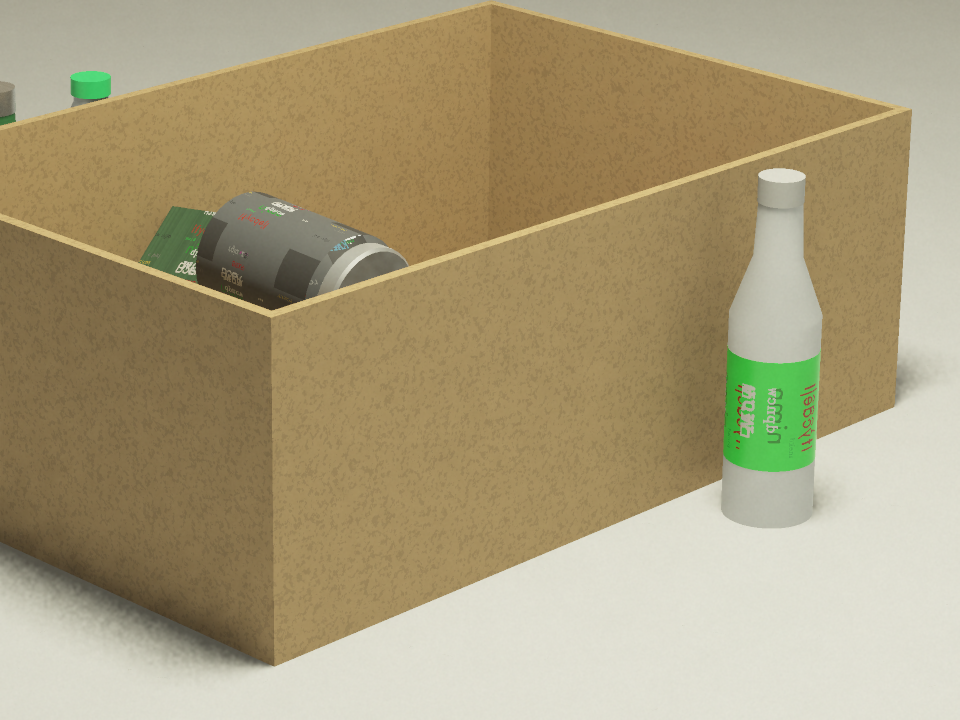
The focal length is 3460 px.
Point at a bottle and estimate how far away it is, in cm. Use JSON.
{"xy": [773, 369], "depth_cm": 221.0}
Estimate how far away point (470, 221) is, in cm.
267.0
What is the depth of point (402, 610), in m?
2.120
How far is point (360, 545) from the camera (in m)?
2.077
